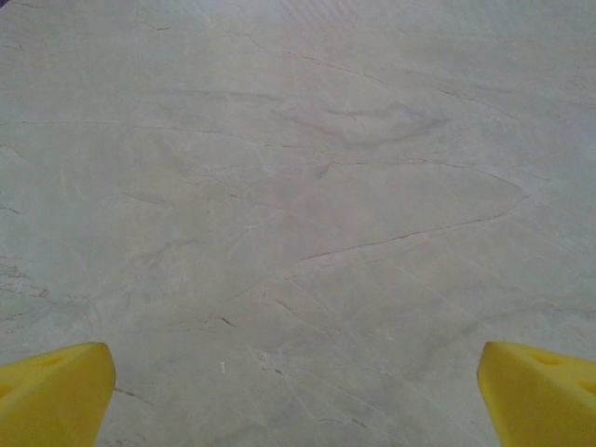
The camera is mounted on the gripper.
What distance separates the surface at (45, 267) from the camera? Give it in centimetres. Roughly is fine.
16 cm
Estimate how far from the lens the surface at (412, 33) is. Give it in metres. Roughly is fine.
0.27 m
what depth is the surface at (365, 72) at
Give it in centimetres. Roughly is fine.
24 cm
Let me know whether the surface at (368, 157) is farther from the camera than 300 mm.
no
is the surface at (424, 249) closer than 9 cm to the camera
no
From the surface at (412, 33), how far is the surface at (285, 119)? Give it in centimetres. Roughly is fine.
13 cm
